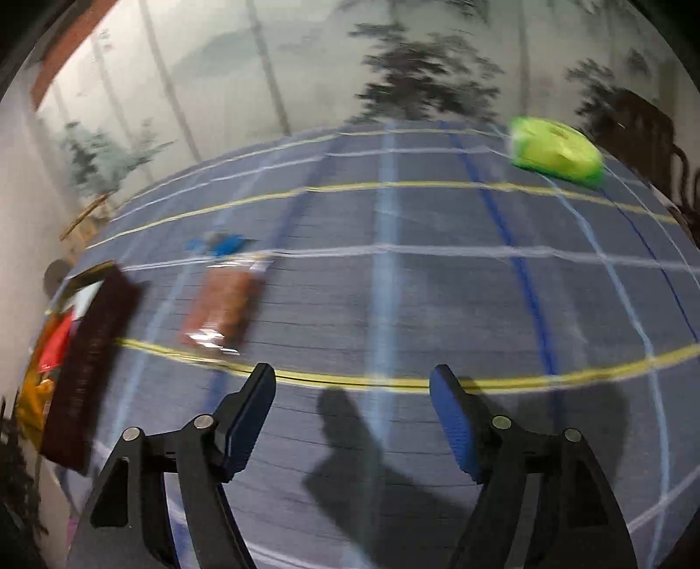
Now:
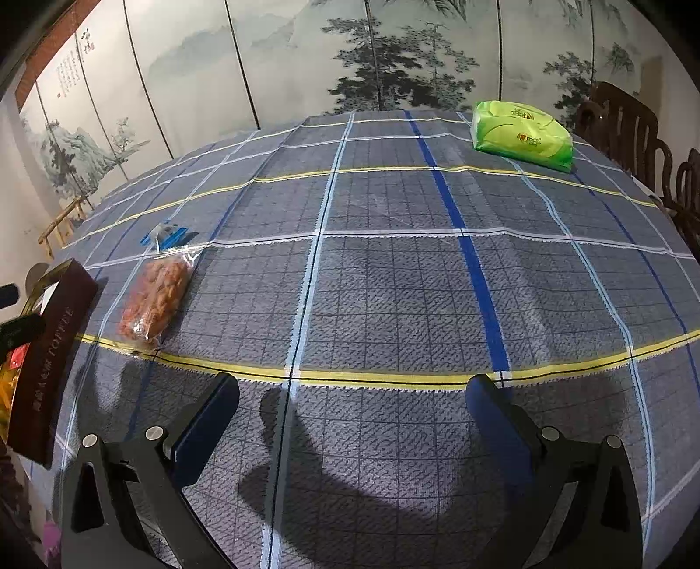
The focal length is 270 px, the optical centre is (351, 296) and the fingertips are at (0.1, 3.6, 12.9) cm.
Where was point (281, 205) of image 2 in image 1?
[339, 217]
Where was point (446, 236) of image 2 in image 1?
[500, 254]
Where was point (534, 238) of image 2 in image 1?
[574, 258]
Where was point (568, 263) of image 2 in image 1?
[601, 280]
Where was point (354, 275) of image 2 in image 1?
[423, 290]
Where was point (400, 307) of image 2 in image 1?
[466, 320]
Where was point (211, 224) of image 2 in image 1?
[268, 232]
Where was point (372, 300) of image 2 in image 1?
[440, 313]
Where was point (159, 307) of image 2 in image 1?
[230, 317]
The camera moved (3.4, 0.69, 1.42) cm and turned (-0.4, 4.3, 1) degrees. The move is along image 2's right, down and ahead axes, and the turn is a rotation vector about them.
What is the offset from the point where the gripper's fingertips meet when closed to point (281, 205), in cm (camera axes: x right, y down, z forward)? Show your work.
Match in image 1: (339, 217)
Lens distortion: too large to triangulate
Depth by eye ~ 23.4 cm
Right of the camera ~ -6.5 cm
Down from the camera ~ -8.4 cm
Offset = (right, down, depth) - fingertips = (-6.5, -8.4, 23.4) - (0.1, 3.6, 12.9) = (-6.6, -12.0, 10.5) cm
Between the fingers? no
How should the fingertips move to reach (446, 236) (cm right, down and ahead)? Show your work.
Match in image 1: (500, 254)
Lens distortion: too large to triangulate
Depth by eye ~ 17.8 cm
Right of the camera ~ 6.7 cm
Down from the camera ~ -4.2 cm
Offset = (right, down, depth) - fingertips = (6.7, -4.2, 17.8) - (0.1, 3.6, 12.9) = (6.6, -7.8, 4.9) cm
Between the fingers? no
